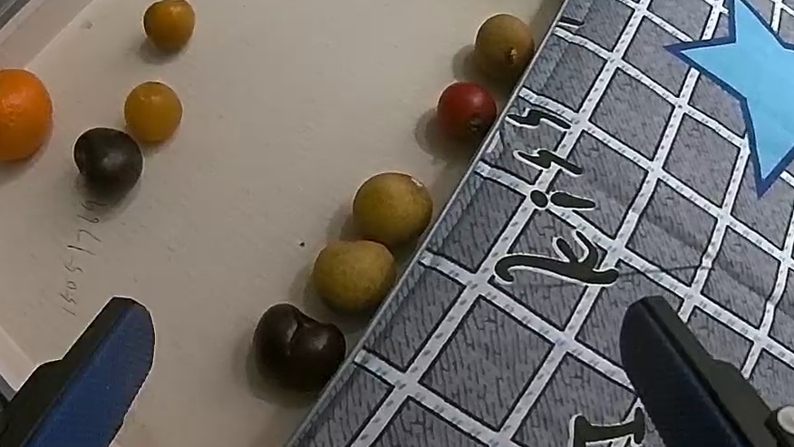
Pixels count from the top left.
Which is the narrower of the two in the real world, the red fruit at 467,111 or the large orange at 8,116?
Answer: the red fruit
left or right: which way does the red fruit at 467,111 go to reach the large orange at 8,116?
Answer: left
